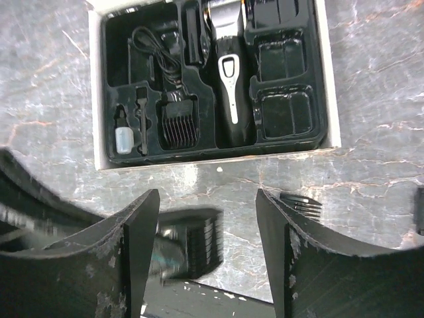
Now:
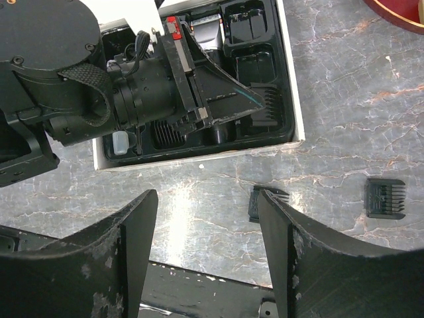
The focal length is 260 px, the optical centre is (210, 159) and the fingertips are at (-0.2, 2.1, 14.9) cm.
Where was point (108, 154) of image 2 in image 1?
[111, 153]
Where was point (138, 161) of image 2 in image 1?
[143, 163]
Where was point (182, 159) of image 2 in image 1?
[195, 161]
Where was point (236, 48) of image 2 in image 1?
[259, 35]
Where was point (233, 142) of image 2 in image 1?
[252, 145]
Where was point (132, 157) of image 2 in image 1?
[136, 157]
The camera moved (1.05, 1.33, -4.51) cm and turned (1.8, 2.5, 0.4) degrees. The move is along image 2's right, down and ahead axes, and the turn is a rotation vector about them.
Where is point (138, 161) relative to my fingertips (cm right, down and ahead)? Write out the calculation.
Same point in image 1: (143, 163)
Lens distortion: too large to triangulate
Estimated depth: about 34.7 cm
Right of the camera = (x - centre x) * depth / focal length = (138 - 210) * 34.7 / 260 = -9.6 cm
Down from the camera = (y - centre y) * depth / focal length = (161 - 159) * 34.7 / 260 = 0.3 cm
Offset = (right, down, depth) - fingertips = (-9.6, 0.3, 34.7) - (-0.2, 2.1, 14.9) = (-9.4, -1.8, 19.8) cm
Between the fingers? no
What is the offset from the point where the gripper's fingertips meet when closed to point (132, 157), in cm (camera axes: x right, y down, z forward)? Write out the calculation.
Same point in image 1: (136, 157)
Lens distortion: small
Corrected for the turn = (136, 157) rotated by (-1.8, -2.5, -0.4) degrees = (124, 166)
Disparity in y = 166 - 157 = 9 px, too small to triangulate
Estimated depth: about 34.6 cm
Right of the camera = (x - centre x) * depth / focal length = (132 - 210) * 34.6 / 260 = -10.4 cm
Down from the camera = (y - centre y) * depth / focal length = (157 - 159) * 34.6 / 260 = -0.3 cm
Offset = (right, down, depth) - fingertips = (-10.4, -0.3, 34.6) - (-0.2, 2.1, 14.9) = (-10.2, -2.4, 19.7) cm
Between the fingers? no
